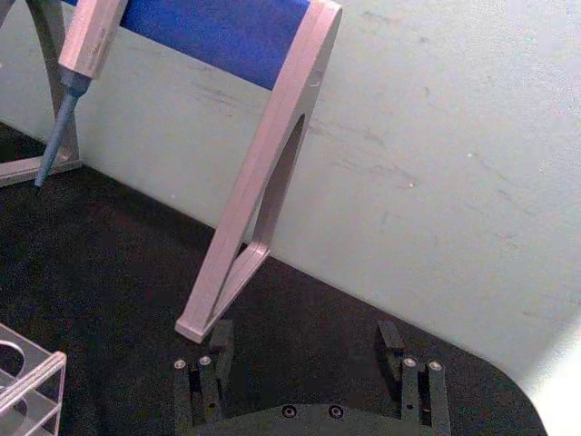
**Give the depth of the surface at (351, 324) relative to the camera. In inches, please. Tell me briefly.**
The range from the camera to the surface at (351, 324) is 15.4 inches.

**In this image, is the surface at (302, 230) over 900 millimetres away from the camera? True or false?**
False.

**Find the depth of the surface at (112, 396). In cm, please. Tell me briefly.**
The surface at (112, 396) has a depth from the camera of 23.8 centimetres.

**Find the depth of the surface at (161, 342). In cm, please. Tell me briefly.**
From where the picture was taken, the surface at (161, 342) is about 28.6 centimetres away.

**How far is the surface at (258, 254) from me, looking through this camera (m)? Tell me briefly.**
From the viewpoint of this photo, the surface at (258, 254) is 0.414 metres away.

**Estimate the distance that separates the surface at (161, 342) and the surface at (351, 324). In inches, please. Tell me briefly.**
distance from the surface at (161, 342) to the surface at (351, 324) is roughly 7.9 inches

